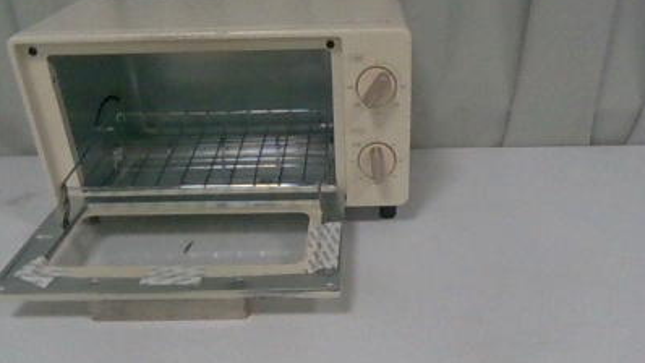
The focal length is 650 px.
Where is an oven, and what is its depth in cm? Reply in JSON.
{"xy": [214, 128], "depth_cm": 75.3}
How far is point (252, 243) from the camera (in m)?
0.608
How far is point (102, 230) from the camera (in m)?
0.634
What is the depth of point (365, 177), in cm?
61.4
